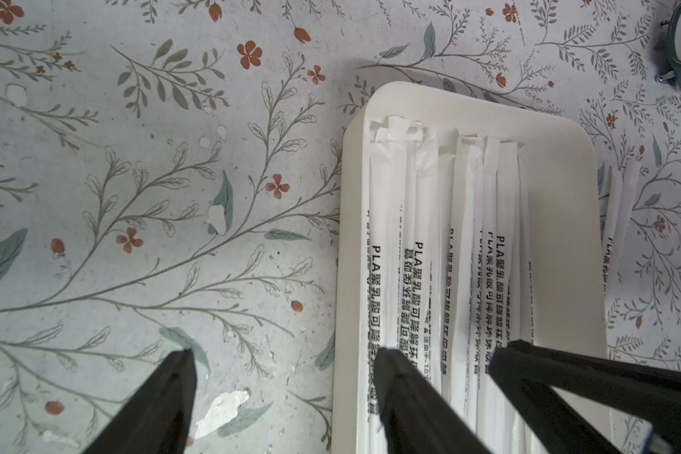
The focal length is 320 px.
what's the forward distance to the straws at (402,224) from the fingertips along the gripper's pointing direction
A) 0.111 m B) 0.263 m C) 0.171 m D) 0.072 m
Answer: A)
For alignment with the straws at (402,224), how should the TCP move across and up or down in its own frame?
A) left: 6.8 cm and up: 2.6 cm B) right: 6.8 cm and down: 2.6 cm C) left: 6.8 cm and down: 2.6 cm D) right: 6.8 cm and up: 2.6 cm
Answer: B)
